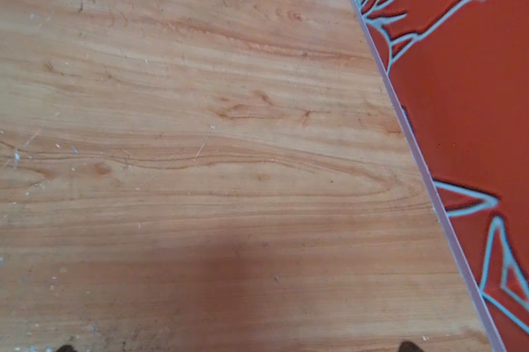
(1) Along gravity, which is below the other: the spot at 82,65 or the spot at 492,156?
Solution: the spot at 82,65
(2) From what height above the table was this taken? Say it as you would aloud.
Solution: seven inches
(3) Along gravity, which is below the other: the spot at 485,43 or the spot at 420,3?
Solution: the spot at 420,3
